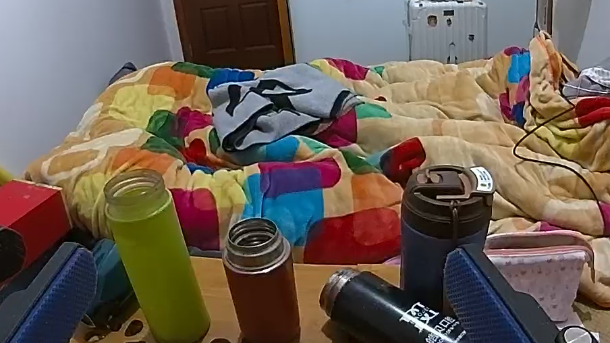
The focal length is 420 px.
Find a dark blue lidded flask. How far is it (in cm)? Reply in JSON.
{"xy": [442, 225], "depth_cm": 31.1}
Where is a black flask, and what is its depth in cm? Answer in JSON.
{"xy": [411, 336], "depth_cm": 30.4}
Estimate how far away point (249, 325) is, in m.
0.370
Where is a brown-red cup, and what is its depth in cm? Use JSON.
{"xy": [261, 283], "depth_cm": 33.9}
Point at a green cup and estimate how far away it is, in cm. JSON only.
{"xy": [155, 258], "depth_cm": 34.6}
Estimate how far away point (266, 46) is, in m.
3.012
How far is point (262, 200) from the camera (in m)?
0.705
